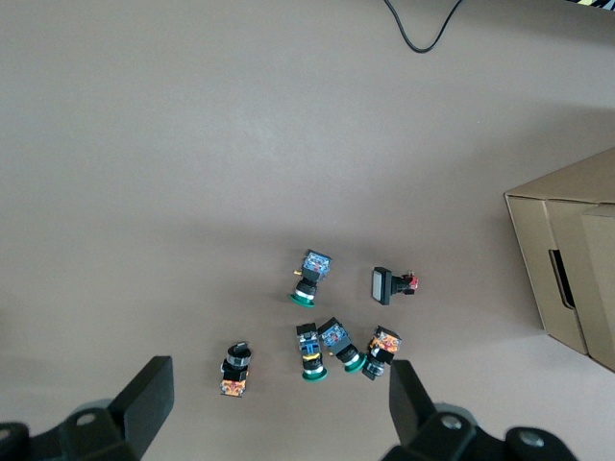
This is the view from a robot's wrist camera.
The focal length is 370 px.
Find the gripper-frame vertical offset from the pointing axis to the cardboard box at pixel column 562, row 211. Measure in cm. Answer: 5.1 centimeters up.
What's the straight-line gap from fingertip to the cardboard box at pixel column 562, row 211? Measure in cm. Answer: About 42.9 centimeters.
